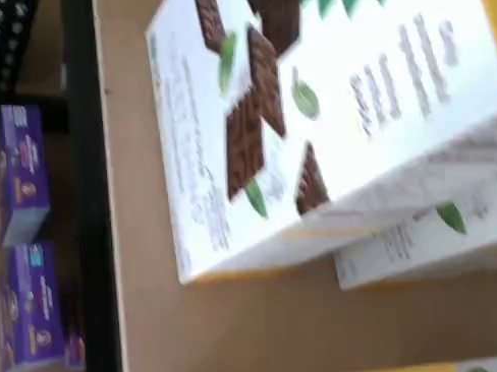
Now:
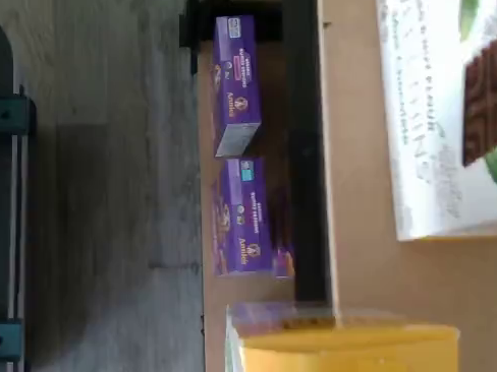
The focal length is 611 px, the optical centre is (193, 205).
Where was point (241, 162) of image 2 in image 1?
[30, 246]
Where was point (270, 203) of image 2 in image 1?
[61, 290]
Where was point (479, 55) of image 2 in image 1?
[236, 105]
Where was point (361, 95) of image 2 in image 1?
[142, 153]
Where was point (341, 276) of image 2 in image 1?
[131, 320]
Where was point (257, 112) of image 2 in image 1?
[45, 197]
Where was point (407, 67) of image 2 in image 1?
[180, 126]
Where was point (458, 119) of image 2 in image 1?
[223, 161]
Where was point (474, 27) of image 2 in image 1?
[230, 83]
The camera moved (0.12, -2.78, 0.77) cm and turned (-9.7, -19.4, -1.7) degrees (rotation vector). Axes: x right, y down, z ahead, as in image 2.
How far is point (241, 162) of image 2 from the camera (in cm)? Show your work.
Match in image 1: (30, 246)
Lens distortion: small
Corrected for the turn = (30, 246) rotated by (9.7, 19.4, 1.7) degrees = (241, 140)
Parallax in y = 140 − 162 = -22 px
Pixels from centre = 140 − 205 = -65 px
Depth = (focal length × move down − pixels from centre × move ahead) ÷ parallax = (611 × (-2.78) − (-65) × 0.77) ÷ (-22) = (-1698.58 − (-50.05)) ÷ (-22) = -1648.53 ÷ (-22) = 74.9 cm
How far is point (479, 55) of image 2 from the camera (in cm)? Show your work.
Match in image 1: (236, 105)
Lens distortion: small
Corrected for the turn = (236, 105) rotated by (9.7, 19.4, 1.7) degrees = (471, -16)
Parallax in y = -16 − 55 = -71 px
Pixels from centre = -16 − 205 = -221 px
Depth = (focal length × move down − pixels from centre × move ahead) ÷ parallax = (611 × (-2.78) − (-221) × 0.77) ÷ (-71) = (-1698.58 − (-170.17)) ÷ (-71) = -1528.41 ÷ (-71) = 21.5 cm
